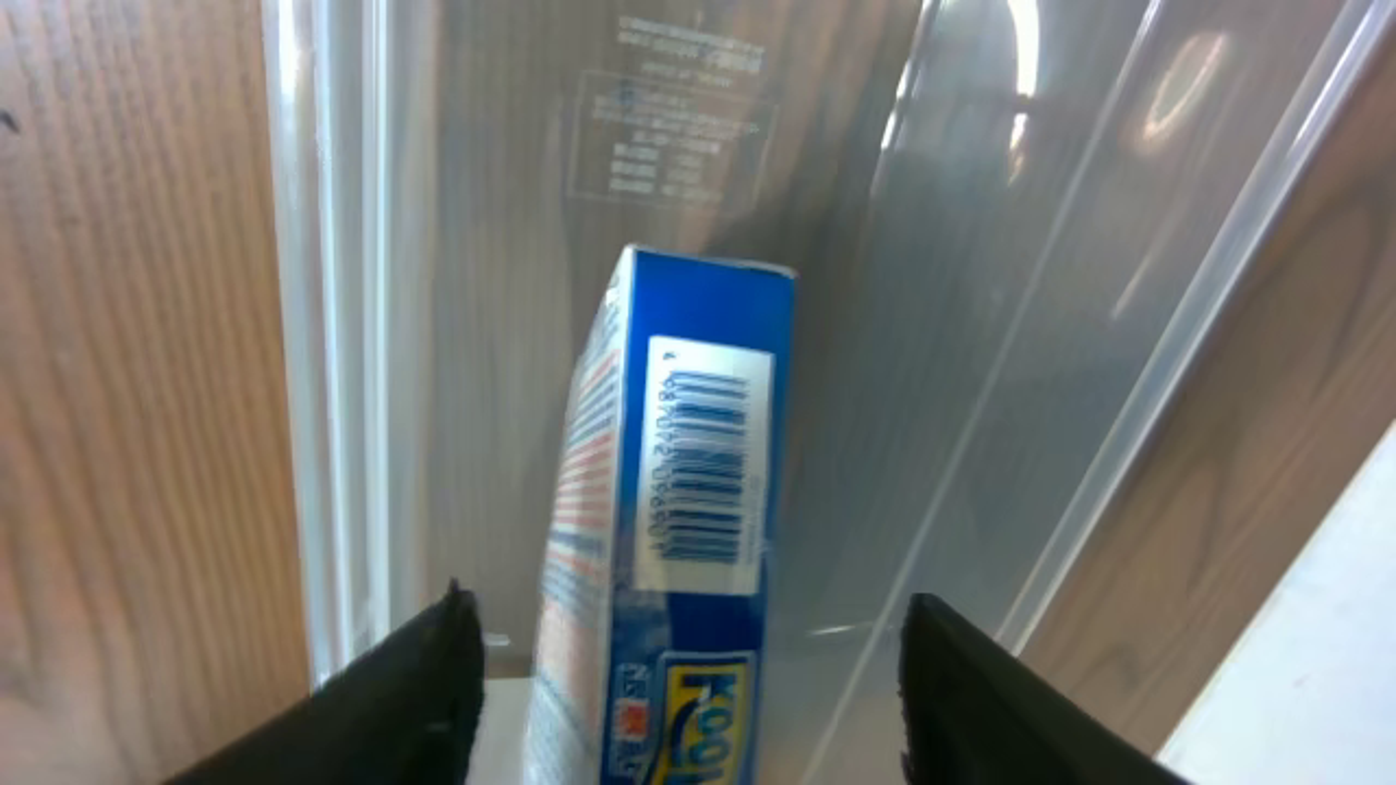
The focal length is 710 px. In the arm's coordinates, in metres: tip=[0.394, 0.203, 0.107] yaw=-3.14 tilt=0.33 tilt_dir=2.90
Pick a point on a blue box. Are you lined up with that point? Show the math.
Blue box: at (651, 618)
Where the gripper would land: (690, 648)
Offset right in the image ≈ -0.005 m
Offset up in the image ≈ 0.006 m
Image right, in the arm's axes = (cos(yaw), sin(yaw)) = (cos(-3.14), sin(-3.14)) = (-1.000, -0.002)
Image up, in the arm's axes = (-sin(yaw), cos(yaw)) = (0.002, -1.000)
Move = offset right × image right + offset up × image up = -0.005 × (-1.000, -0.002) + 0.006 × (0.002, -1.000) = (0.005, -0.006) m
New position = tip + move = (0.394, 0.203) + (0.005, -0.006) = (0.399, 0.197) m
Distance to move = √(0.005² + (-0.006)²) = 0.008 m
Lined up (within 0.02 m)? 0.008 < 0.02, so yes
